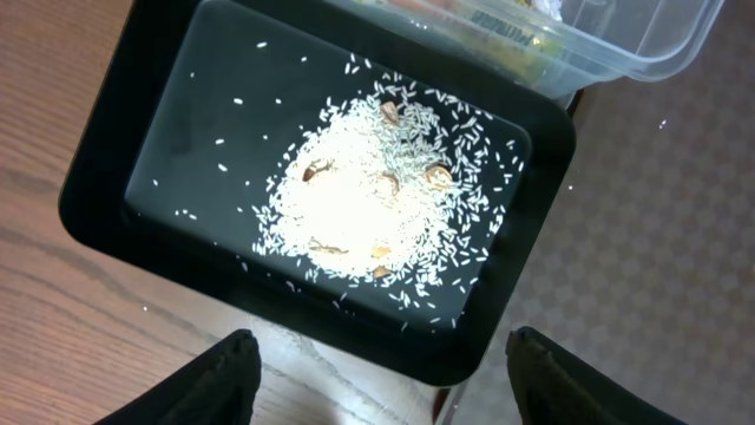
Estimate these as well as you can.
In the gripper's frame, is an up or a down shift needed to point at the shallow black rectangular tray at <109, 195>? Down.
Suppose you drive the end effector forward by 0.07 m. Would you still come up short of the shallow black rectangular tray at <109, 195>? Yes.
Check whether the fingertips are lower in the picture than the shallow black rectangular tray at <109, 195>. Yes.
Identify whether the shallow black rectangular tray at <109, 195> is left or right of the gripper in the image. Left.
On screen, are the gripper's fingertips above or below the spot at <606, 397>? Above.
